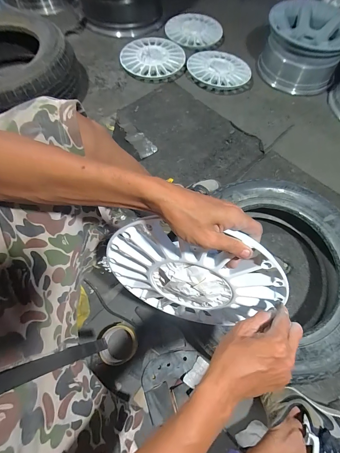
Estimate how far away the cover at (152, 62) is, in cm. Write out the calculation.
Edge pixels: (119, 59), (186, 59)
Physical span ≈ 32.8 cm
Apparent span = 186 − 119 = 67 px
Focal length ≈ 220 px
Distance = focal length × physical span ÷ apparent span = 220 × 32.8 ÷ 67 = 107.7 cm
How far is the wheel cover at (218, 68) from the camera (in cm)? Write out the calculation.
Edge pixels: (187, 61), (250, 78)
Physical span ≈ 32.5 cm
Apparent span = √((250 − 187)² + (78 − 61)²) = 65 px
Distance = focal length × physical span ÷ apparent span = 220 × 32.5 ÷ 65 = 110.0 cm
